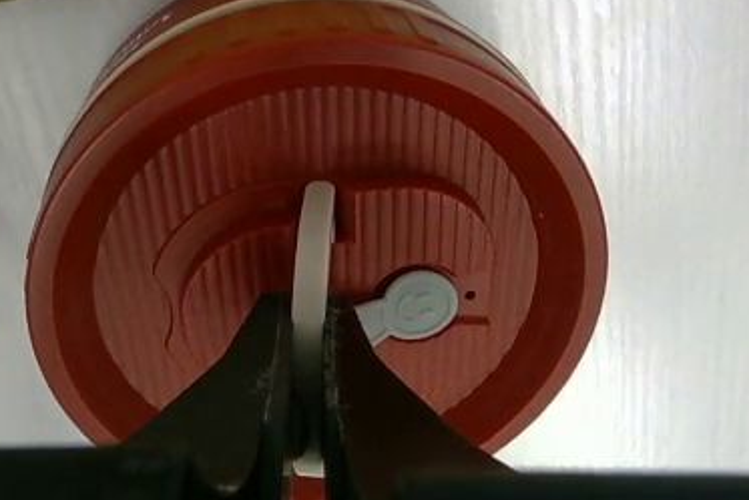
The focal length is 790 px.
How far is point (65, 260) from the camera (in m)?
0.14
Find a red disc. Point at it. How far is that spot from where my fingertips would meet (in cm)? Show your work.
Where the fingertips would meet: at (304, 313), depth ≈ 14.9 cm
Red disc: at (278, 81), depth ≈ 13.3 cm
Ahead = object depth - fingertip depth = 13.3 - 14.9 = -1.6 cm
Right of the fingertips ≈ -0.5 cm
Down from the fingertips ≈ -4.1 cm
Distance = √(ahead² + right² + down²) = √((-1.6)² + (-0.5)² + (-4.1)²) = 4.4 cm
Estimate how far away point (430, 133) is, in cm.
14.4
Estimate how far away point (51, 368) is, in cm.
14.8
